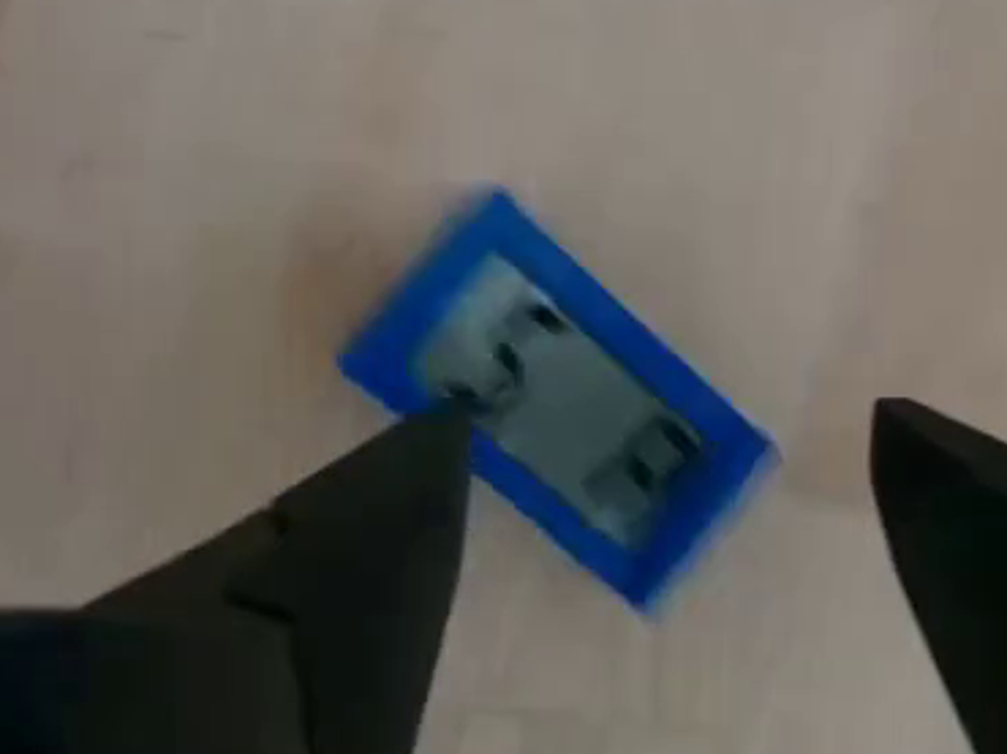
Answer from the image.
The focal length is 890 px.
### Before I do anything, I need to know how wide the flat blue rectangle is. I need it in cm. Return JSON.
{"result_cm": 3.4}

### How much distance separates the camera from the flat blue rectangle in cm? Return JSON.
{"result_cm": 13.5}

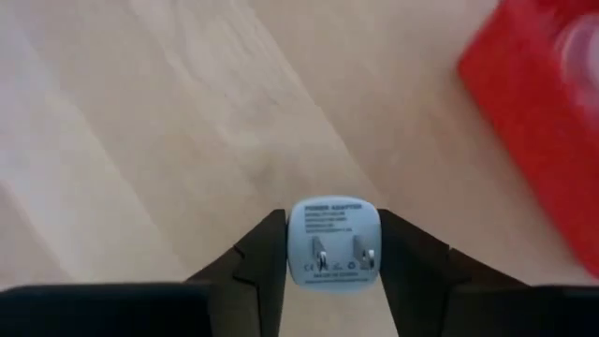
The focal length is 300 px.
### Before I do anything, I need to know how wide the small pale power adapter is. I need it in cm. Return JSON.
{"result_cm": 2.8}

### How much distance separates the camera from the small pale power adapter in cm? Return JSON.
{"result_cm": 8.7}

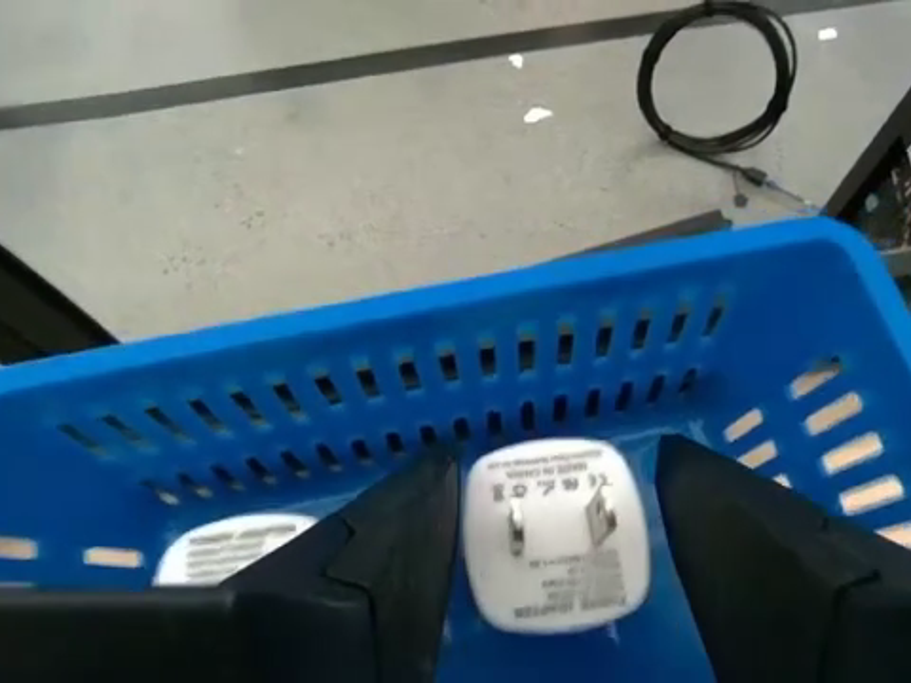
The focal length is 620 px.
### Before I do anything, I need to know how wide the white plug adapter is. I need it in cm. Return JSON.
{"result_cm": 3.0}

### How much distance separates the camera from the blue tray in cm? Return JSON.
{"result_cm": 10.1}

